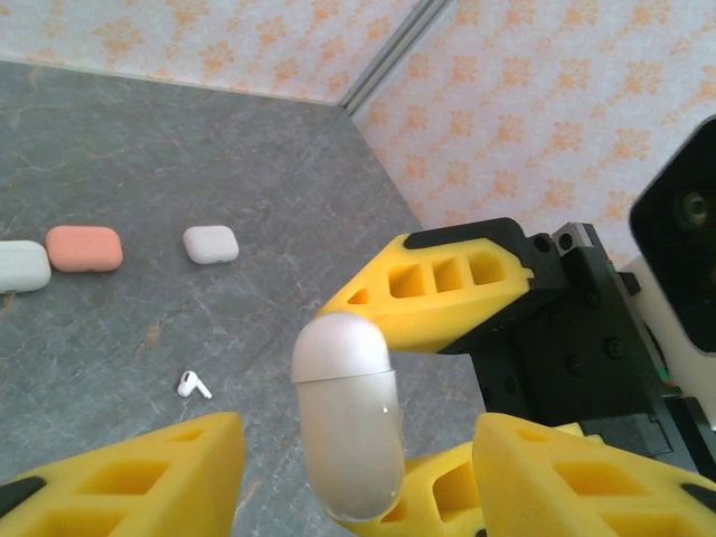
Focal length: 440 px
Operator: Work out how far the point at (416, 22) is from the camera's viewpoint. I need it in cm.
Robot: 80.1 cm
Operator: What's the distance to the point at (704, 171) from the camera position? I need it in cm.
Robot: 9.3 cm
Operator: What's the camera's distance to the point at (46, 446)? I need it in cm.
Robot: 31.8 cm
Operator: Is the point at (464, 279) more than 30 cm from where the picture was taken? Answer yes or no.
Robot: no
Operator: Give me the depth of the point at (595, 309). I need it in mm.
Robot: 132 mm
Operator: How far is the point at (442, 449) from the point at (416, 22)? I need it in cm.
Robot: 72.3 cm
